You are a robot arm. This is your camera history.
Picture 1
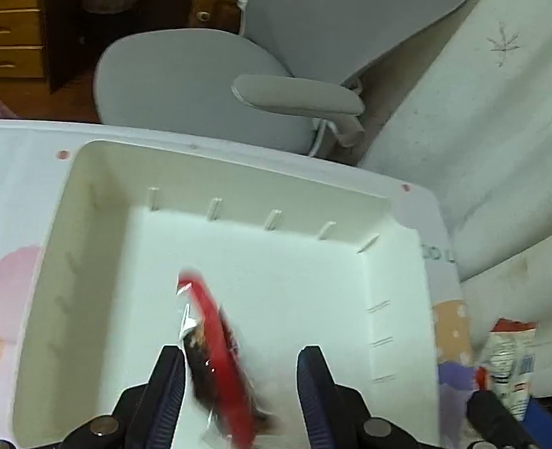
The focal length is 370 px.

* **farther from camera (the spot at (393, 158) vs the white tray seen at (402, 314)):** spot at (393, 158)
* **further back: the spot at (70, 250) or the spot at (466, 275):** spot at (466, 275)
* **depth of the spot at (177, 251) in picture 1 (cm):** 33.7
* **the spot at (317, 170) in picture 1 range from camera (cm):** 45.9
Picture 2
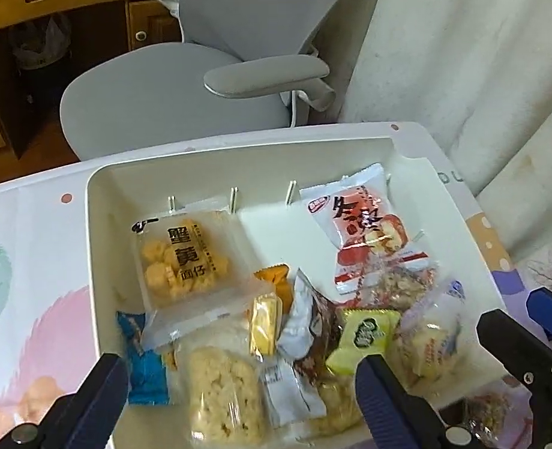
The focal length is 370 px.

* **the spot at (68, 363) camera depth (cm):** 25.7
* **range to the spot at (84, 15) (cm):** 113.2
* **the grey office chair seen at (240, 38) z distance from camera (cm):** 74.2
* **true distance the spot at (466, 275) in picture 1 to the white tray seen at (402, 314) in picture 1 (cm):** 19.3
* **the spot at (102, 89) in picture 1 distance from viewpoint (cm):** 67.8
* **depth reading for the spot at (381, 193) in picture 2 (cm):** 34.7
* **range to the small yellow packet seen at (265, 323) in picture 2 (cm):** 25.0
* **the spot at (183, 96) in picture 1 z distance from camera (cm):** 72.3
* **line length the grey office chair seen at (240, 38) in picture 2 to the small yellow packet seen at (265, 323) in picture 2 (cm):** 69.1
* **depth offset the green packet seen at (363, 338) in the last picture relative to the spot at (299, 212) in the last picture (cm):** -12.0
